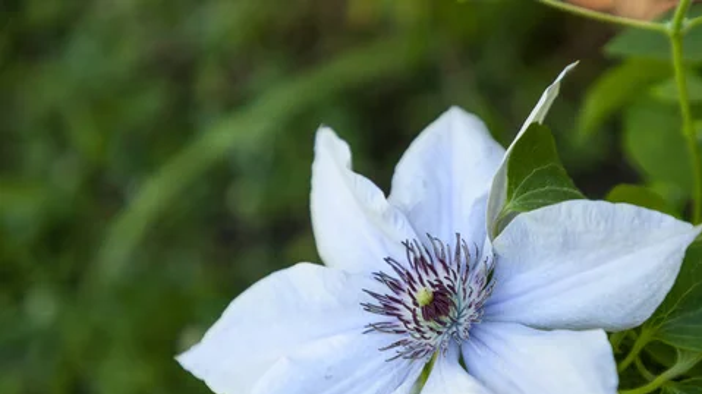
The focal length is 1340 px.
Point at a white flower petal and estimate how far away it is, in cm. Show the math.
Location: (586, 265)
Opposite edges: (496, 281), (698, 233)
Size in the image = sqrt((698 - 496)^2 + (281 - 233)^2) = 208 px
Physical size: about 5.0 cm
Depth = focal length * physical size / size in the image = 1340 * 5.0 / 208 = 32.2 cm
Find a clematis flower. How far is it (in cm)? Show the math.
Location: (438, 318)
Opposite edges: (197, 375), (698, 230)
Size in the image = sqrt((698 - 197)^2 + (375 - 230)^2) = 522 px
Physical size: about 13.5 cm
Depth = focal length * physical size / size in the image = 1340 * 13.5 / 522 = 34.7 cm
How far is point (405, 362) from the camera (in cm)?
35.7
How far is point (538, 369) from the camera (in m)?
0.32
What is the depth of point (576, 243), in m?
0.33
